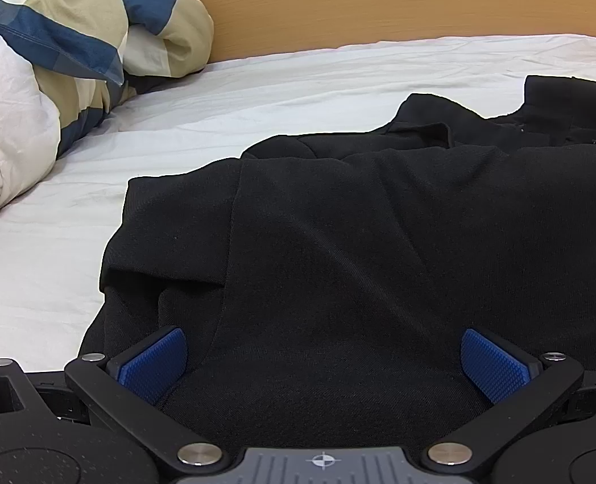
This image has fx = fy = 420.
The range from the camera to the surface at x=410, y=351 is six inches.
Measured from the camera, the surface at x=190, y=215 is seven inches away.
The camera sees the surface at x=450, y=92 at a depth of nineteen inches.
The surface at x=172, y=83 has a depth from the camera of thirty-four inches.
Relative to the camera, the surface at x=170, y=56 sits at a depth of thirty-one inches.
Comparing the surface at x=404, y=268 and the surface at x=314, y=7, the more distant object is the surface at x=314, y=7.
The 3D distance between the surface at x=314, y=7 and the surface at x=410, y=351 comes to thirty-five inches.
